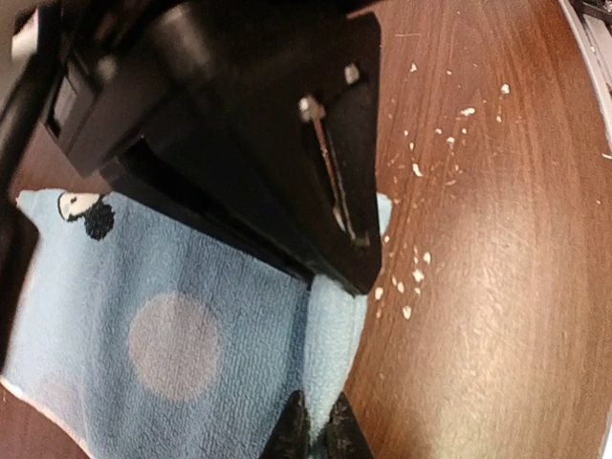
Input: Estimate how far the blue towel at (x=163, y=343) sits to the left or right of the gripper tips. Answer in millimetres. Just the number. Use signs: + is left.
Output: +66
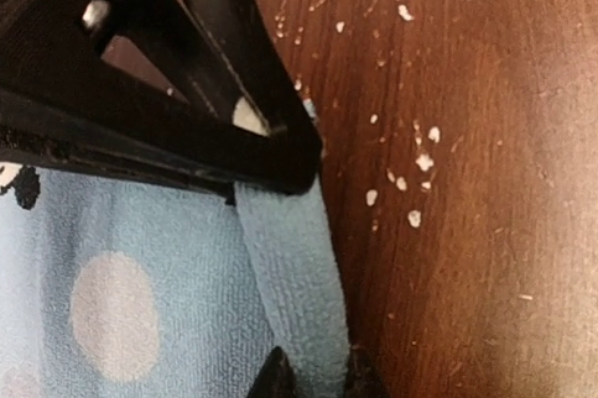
Input: Estimate how far the blue towel at (x=114, y=305) sits to the left or right of the gripper tips. Answer in millimetres. Just the number. Positive means left.
Output: +70
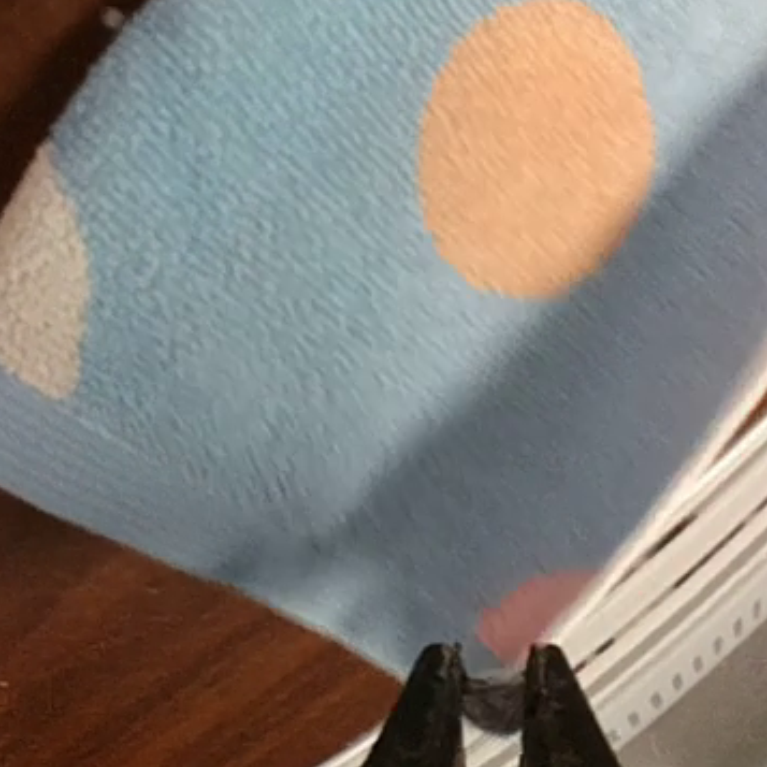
Input: Estimate how far the blue towel at (x=415, y=233) sits to the left or right of the gripper tips. Answer in millimetres. Just the number. Positive means left.
Output: +12
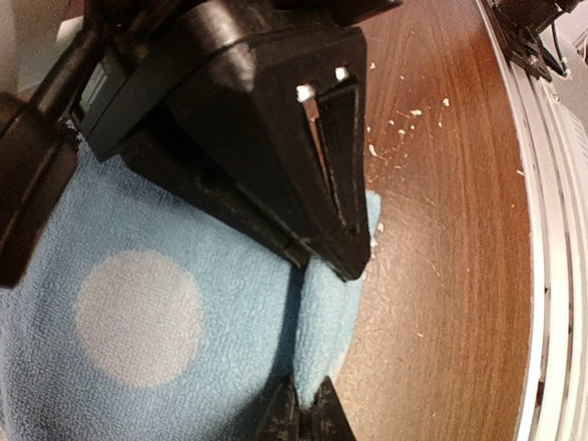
Input: Estimate how far the blue towel at (x=153, y=325) sits to the left or right of the gripper tips. Answer in millimetres. Just the number. Use signs: + is left.
Output: +50
